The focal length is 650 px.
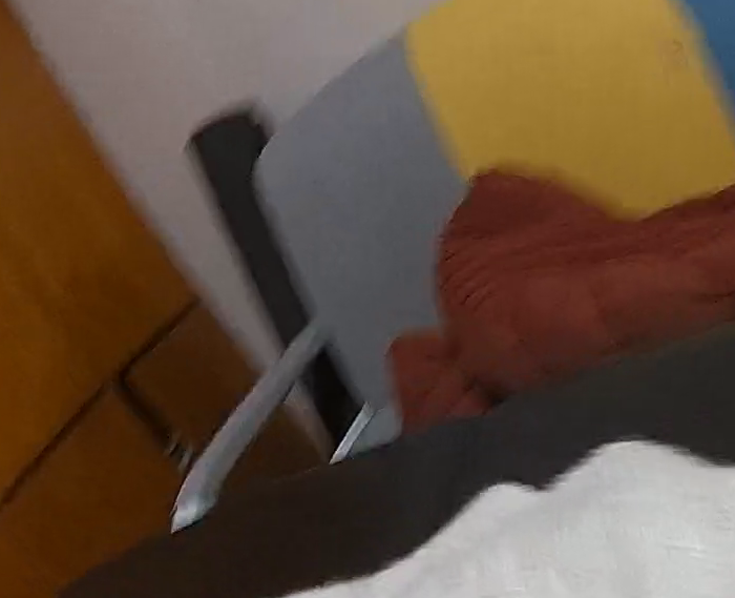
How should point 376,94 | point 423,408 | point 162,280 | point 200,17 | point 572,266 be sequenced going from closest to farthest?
point 572,266, point 423,408, point 376,94, point 200,17, point 162,280

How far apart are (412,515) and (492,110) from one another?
679 millimetres

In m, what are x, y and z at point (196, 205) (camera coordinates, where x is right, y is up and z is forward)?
(-0.426, 0.243, 1.554)

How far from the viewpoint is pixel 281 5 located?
1231 mm

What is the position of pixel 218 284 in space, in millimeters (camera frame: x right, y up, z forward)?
(-385, 52, 1645)

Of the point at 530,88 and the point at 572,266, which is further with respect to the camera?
the point at 530,88

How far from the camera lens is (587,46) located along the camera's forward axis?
2.651 ft

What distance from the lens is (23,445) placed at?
1.136 meters

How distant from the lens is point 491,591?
0.238m

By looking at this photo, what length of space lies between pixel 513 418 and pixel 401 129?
68.5 cm

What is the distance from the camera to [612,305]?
52.7 cm

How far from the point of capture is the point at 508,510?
278mm

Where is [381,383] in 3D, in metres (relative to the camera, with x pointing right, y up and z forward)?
(0.025, -0.148, 1.141)

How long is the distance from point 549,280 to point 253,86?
0.963 metres

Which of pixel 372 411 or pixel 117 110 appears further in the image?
pixel 117 110

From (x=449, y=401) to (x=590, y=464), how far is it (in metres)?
0.476

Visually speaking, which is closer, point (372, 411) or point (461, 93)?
point (461, 93)

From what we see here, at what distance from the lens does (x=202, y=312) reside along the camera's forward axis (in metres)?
1.653

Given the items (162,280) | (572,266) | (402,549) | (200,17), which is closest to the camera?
(402,549)

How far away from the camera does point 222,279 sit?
5.360 ft

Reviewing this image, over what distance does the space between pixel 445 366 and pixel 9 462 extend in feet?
2.910

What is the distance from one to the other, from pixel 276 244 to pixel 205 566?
832mm

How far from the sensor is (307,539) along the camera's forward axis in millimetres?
439
